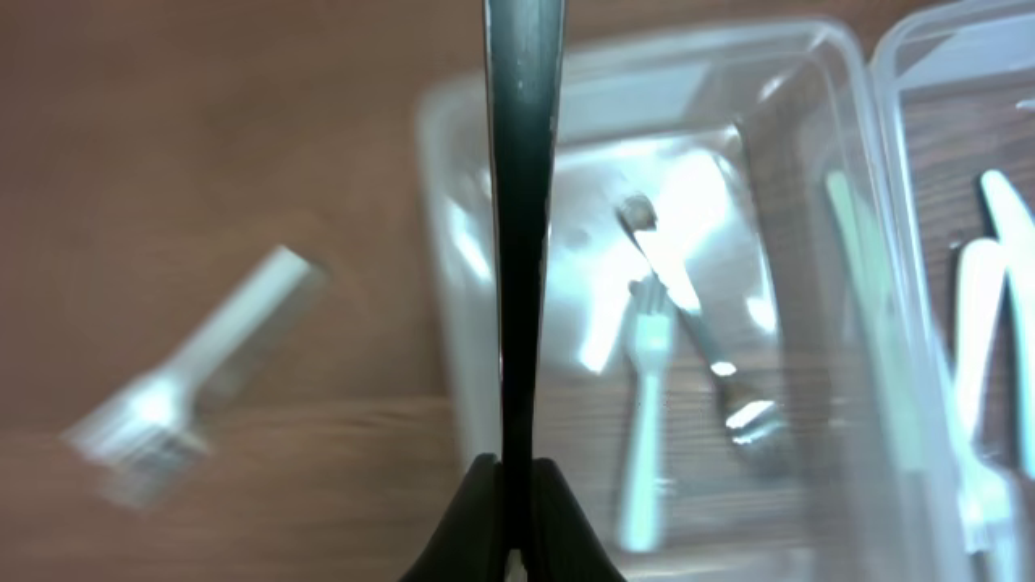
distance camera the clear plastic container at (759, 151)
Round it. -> Its depth is about 0.31m.
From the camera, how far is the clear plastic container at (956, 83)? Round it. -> Roughly 0.28m.
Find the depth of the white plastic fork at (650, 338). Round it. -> 0.31m.
